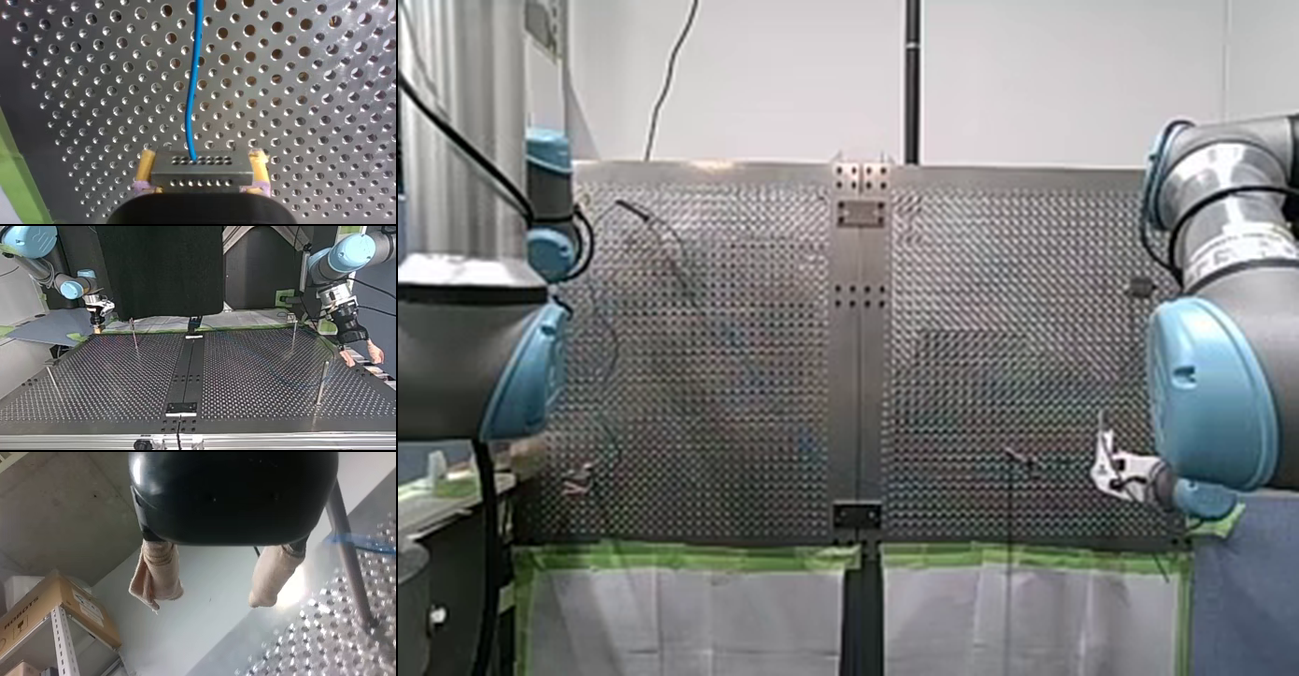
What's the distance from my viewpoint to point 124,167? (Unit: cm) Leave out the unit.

28.6

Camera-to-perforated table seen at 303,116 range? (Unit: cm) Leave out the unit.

23.9

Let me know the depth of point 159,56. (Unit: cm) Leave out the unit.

22.7

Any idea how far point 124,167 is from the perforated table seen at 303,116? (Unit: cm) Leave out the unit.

17.8

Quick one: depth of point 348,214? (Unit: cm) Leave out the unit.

28.8

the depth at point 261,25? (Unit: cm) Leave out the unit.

20.8

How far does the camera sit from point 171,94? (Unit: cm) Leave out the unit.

24.3

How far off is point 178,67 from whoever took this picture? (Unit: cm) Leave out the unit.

23.0

